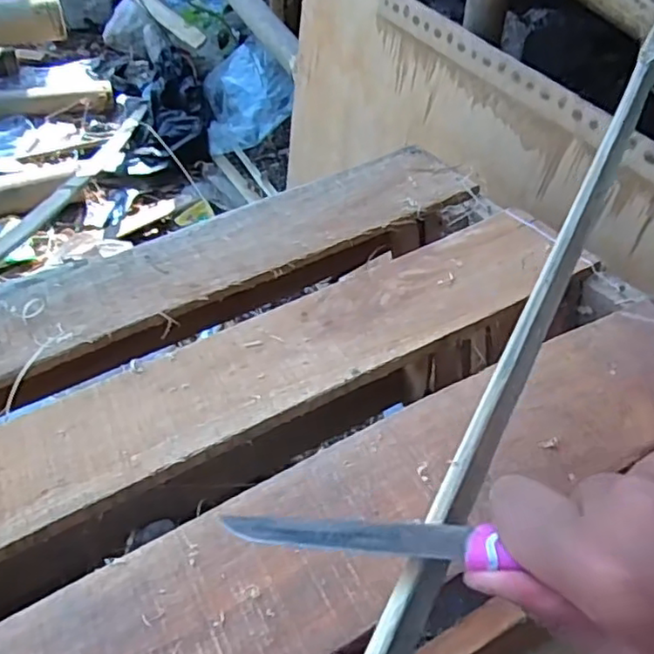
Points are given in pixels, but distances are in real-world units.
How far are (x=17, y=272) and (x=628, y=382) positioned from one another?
861mm

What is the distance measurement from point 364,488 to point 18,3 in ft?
4.18

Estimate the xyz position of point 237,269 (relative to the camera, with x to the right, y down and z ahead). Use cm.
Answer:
(-6.4, -4.1, 44.3)

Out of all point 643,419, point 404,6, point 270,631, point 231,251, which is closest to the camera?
point 270,631

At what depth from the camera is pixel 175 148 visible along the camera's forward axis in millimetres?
1069

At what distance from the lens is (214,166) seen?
1.07m

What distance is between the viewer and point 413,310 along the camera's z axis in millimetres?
397

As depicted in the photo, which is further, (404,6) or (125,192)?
(125,192)

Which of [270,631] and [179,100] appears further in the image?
[179,100]

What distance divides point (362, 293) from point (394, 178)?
0.481 feet

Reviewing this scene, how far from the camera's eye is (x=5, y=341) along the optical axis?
0.41 meters

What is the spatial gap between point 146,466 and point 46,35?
3.953 ft

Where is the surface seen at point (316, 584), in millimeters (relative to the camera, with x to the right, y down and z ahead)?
(-4, 112, 269)

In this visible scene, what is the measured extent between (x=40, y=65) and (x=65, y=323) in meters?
1.14

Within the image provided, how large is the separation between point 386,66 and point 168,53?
2.272 feet

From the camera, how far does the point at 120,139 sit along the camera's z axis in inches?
43.06

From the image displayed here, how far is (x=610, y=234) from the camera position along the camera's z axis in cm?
51.1

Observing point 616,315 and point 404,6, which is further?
point 404,6

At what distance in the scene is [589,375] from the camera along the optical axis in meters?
0.34

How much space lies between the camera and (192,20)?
123.2 cm

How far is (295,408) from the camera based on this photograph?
0.35 m

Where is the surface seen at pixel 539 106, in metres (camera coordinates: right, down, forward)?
(0.185, -0.192, 0.541)

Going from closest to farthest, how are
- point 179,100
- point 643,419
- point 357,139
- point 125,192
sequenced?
point 643,419
point 357,139
point 125,192
point 179,100
